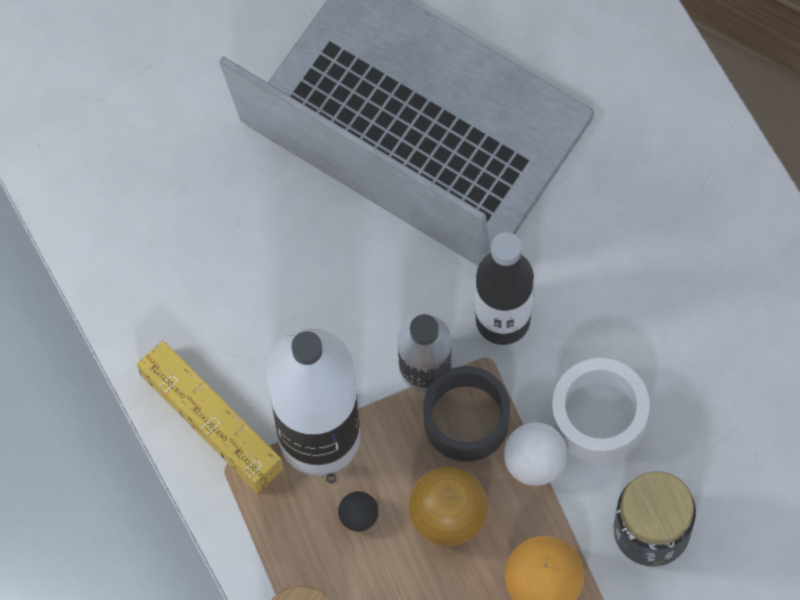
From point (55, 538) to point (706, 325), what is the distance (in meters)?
0.986

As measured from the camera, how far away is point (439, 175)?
11.313 feet

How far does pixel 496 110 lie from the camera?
3472 mm

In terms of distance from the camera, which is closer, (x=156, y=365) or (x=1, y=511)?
(x=156, y=365)

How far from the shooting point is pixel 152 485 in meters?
3.982

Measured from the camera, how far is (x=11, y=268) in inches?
160.61

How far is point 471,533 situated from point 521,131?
0.470 meters

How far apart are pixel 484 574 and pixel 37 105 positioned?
2.385ft

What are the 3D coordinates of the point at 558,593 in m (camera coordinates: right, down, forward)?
(0.163, 0.302, 3.238)

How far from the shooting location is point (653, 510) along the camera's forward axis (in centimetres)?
323.3

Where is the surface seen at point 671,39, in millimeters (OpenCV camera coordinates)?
(302, -290, 3509)

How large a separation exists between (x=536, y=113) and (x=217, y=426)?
50.3cm

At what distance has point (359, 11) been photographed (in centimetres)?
351.3

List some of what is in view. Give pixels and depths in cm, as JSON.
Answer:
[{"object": "bottle", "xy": [504, 292], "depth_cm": 325.1}, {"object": "ball", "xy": [535, 454], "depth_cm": 328.7}]

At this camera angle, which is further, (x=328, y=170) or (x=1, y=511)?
(x=1, y=511)

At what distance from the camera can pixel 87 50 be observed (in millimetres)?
3516

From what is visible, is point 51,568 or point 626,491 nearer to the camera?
point 626,491

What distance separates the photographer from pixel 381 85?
137.11 inches
